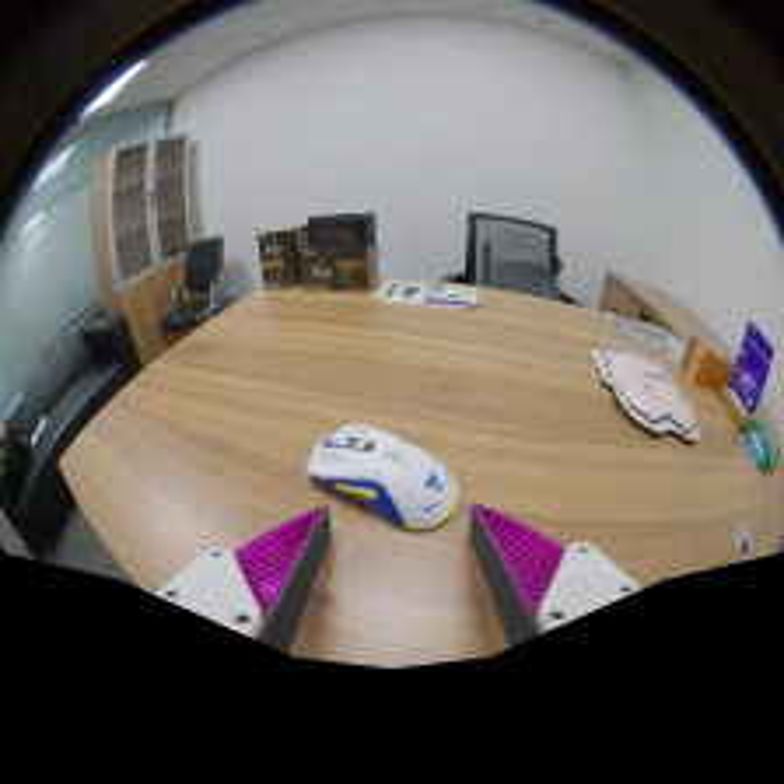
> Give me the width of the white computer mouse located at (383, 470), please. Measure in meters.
0.057
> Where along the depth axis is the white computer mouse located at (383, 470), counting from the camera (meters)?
0.208
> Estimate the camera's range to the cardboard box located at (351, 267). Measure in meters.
0.589
